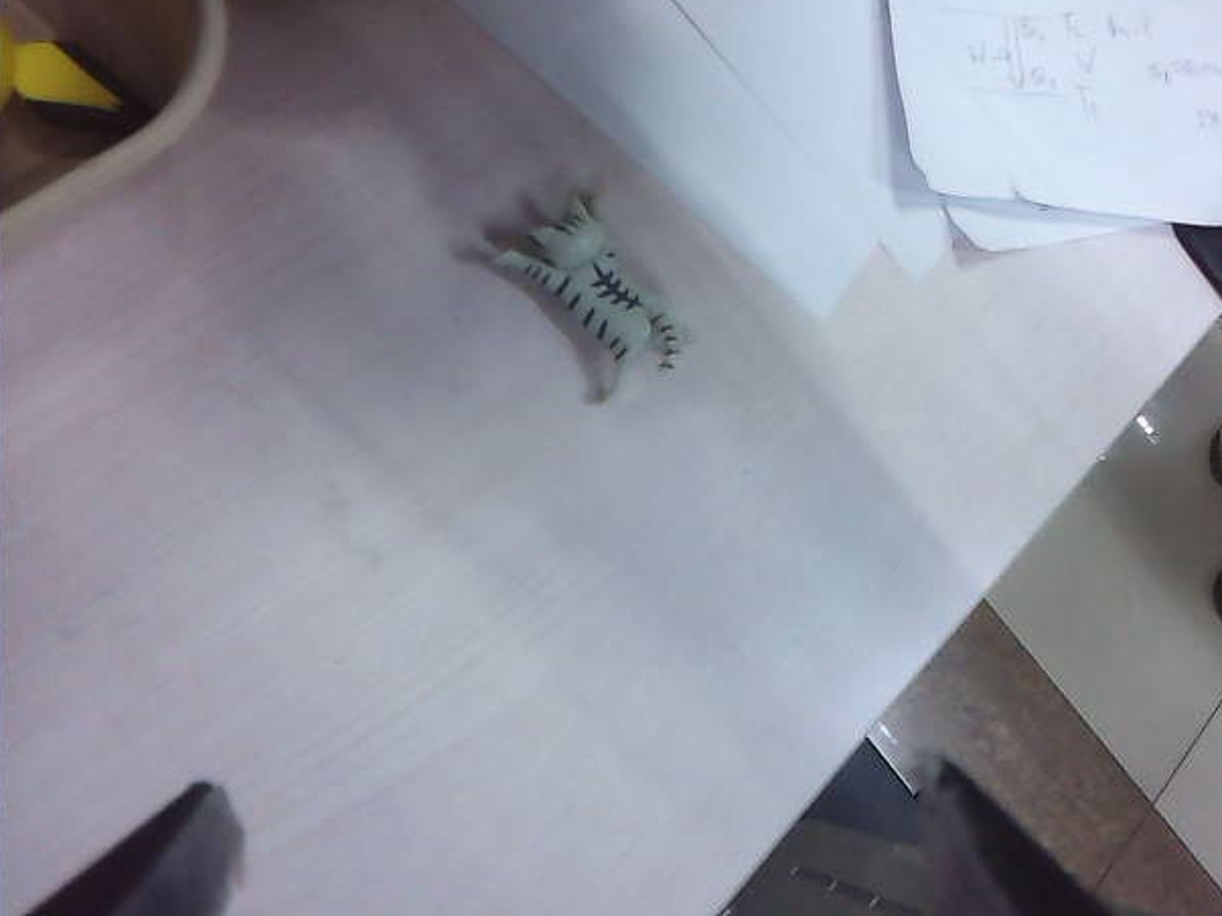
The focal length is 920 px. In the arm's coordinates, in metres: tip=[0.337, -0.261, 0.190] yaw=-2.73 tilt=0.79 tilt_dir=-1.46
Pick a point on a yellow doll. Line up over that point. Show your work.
Yellow doll: pixel (41, 80)
Going straight down, the gripper lands at: (444, 707)
Offset right in the picture ≈ -0.107 m
Offset up in the picture ≈ 0.143 m
Picture right, in the arm's axes = (cos(yaw), sin(yaw)) = (cos(-2.73), sin(-2.73)) = (-0.916, -0.400)
Picture up, in the arm's axes = (-sin(yaw), cos(yaw)) = (0.400, -0.916)
Move = offset right · picture right + offset up · picture up = -0.107 · (-0.916, -0.400) + 0.143 · (0.400, -0.916) = (0.155, -0.088) m
Goal = tip + move = (0.337, -0.261) + (0.155, -0.088) = (0.492, -0.349) m
Distance to move = √(0.155² + (-0.088)²) = 0.178 m
Lined up to begin with (within 0.02 m)? 0.178 ≥ 0.02, so no
